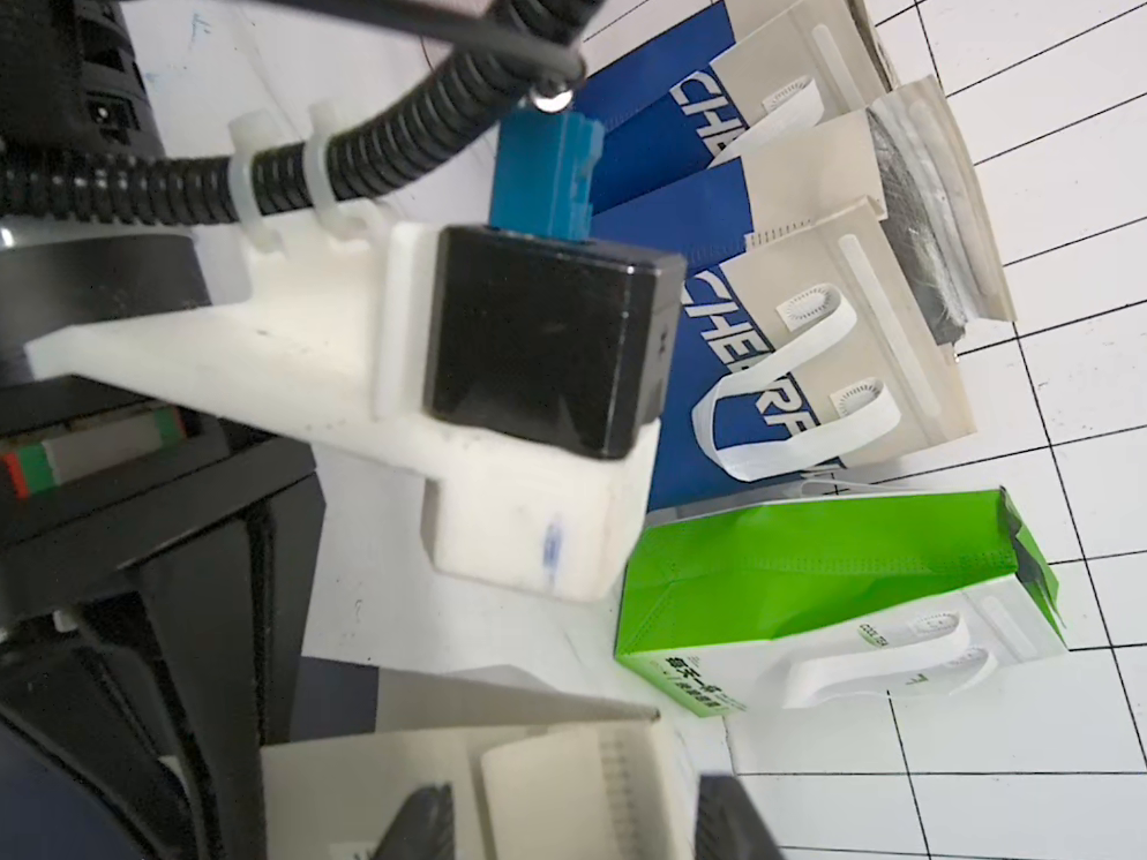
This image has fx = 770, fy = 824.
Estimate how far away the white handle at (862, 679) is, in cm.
45.4
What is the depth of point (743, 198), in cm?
47.6
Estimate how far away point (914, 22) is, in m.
0.64
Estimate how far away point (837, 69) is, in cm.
50.1
